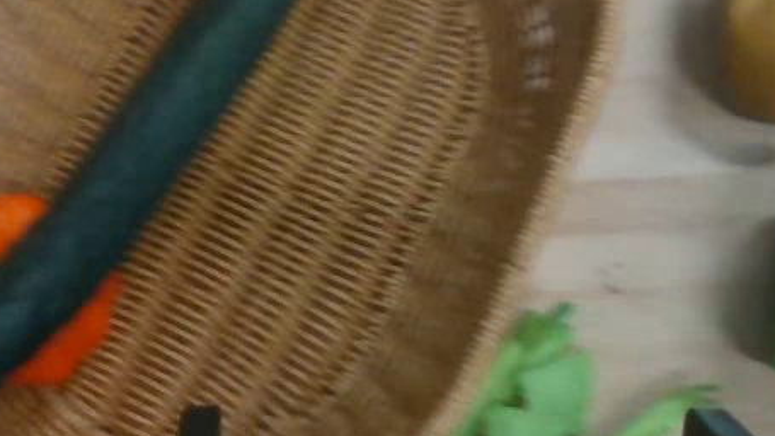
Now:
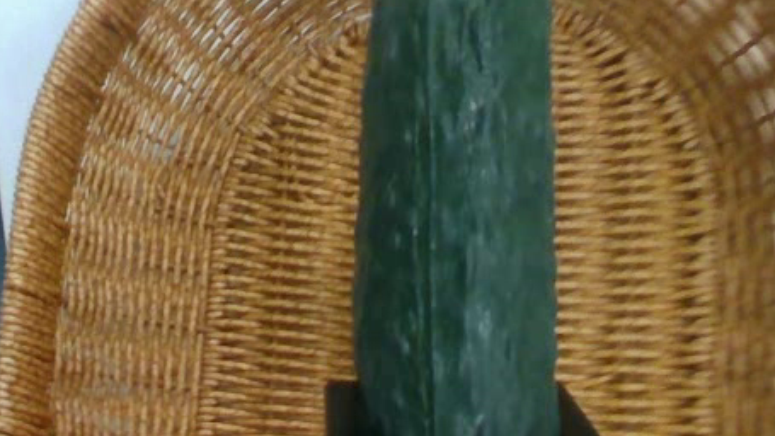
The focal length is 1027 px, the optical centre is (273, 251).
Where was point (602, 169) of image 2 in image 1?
[420, 72]
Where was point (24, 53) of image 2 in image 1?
out of view
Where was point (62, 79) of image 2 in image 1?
out of view
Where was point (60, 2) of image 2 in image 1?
out of view
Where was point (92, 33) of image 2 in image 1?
out of view
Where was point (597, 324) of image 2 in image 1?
[367, 171]
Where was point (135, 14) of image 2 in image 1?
out of view
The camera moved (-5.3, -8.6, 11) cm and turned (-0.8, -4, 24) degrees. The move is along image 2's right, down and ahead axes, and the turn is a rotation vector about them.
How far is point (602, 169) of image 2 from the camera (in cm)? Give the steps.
In image 1: (420, 72)
Lens distortion: small
Without the rotation = (420, 72) rotated by (0.8, 4, -24) degrees = (402, -4)
Shift in x = 402 − 602 = -200 px
Pixels from centre = 402 − 273 = 129 px
Depth = (focal length × move right − pixels from centre × move ahead) / shift = (1027 × (-5.3) − 129 × 11) / (-200) = (-5443.1 − 1419) / (-200) = -6862.1 / (-200) = 34.3 cm
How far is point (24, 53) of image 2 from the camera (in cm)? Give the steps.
In image 1: out of view, so can't triangulate
Depth ≈ 45.2 cm
